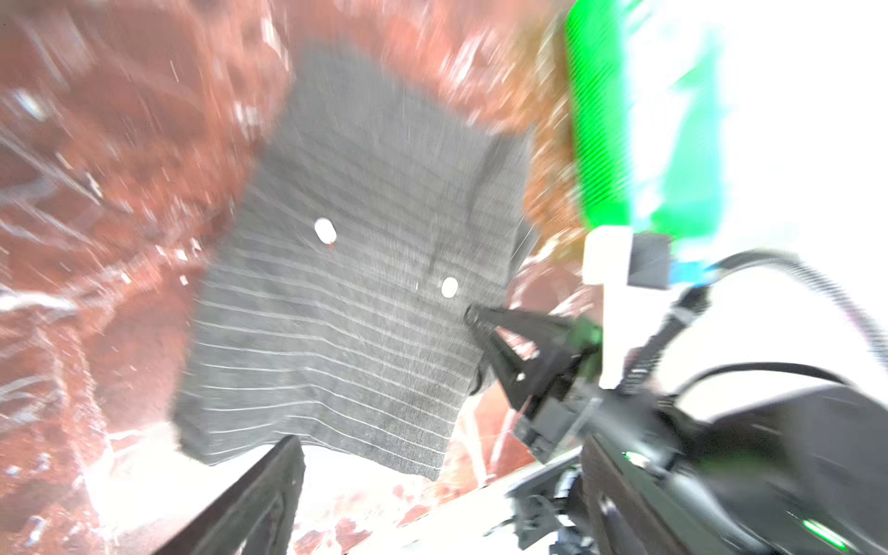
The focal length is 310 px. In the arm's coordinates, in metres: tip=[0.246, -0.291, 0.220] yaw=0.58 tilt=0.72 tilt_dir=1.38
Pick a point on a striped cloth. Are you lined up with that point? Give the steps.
Striped cloth: pixel (334, 351)
Where the gripper would land if lowered straight down: (319, 351)
Gap right in the image ≈ 0.011 m
Gap up in the image ≈ -0.001 m
Image right, in the arm's axes = (cos(yaw), sin(yaw)) = (cos(0.58), sin(0.58)) = (0.836, 0.548)
Image up, in the arm's axes = (-sin(yaw), cos(yaw)) = (-0.548, 0.836)
Move = gap right × image right + gap up × image up = 0.011 × (0.836, 0.548) + (-0.001) × (-0.548, 0.836) = (0.010, 0.005) m
New position = tip + move = (0.246, -0.291) + (0.010, 0.005) = (0.256, -0.286) m
Length of the move = √(0.010² + 0.005²) = 0.011 m
Lined up (within 0.02 m)? 0.011 < 0.02, so yes
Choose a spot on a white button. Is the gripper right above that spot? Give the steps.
White button: pixel (448, 287)
Where the gripper would land if lowered straight down: (319, 351)
Gap right in the image ≈ 0.104 m
Gap up in the image ≈ 0.047 m
Image right, in the arm's axes = (cos(yaw), sin(yaw)) = (cos(0.58), sin(0.58)) = (0.836, 0.548)
Image up, in the arm's axes = (-sin(yaw), cos(yaw)) = (-0.548, 0.836)
Move = gap right × image right + gap up × image up = 0.104 × (0.836, 0.548) + 0.047 × (-0.548, 0.836) = (0.061, 0.096) m
New position = tip + move = (0.246, -0.291) + (0.061, 0.096) = (0.307, -0.195) m
Length of the move = √(0.061² + 0.096²) = 0.114 m
Lined up (within 0.02 m)? 0.114 ≥ 0.02, so no
